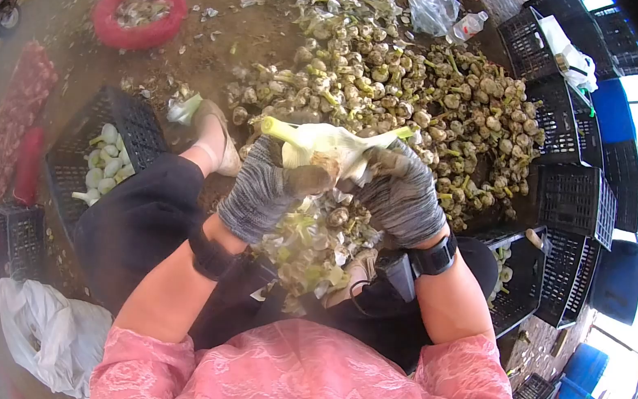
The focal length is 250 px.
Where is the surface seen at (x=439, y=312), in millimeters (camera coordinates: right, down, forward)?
(150, 132, 257)

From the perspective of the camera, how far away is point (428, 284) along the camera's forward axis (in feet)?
0.838

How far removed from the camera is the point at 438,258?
239 millimetres

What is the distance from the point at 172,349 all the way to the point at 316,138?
27.6cm

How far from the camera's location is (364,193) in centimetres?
26.2

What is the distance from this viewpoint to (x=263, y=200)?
21.5 centimetres

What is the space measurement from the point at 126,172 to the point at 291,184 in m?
0.530

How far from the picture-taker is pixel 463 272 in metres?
0.249

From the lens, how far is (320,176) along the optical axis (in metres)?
0.194

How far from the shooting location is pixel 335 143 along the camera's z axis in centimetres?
21.6

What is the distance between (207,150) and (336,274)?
15.43 inches

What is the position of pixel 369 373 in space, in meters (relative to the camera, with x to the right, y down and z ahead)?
(0.058, 0.184, 0.219)

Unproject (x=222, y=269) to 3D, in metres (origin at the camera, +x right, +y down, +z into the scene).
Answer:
(-0.094, 0.067, 0.225)

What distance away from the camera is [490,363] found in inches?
7.47

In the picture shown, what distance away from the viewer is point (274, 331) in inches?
11.02

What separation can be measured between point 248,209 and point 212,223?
1.68 inches
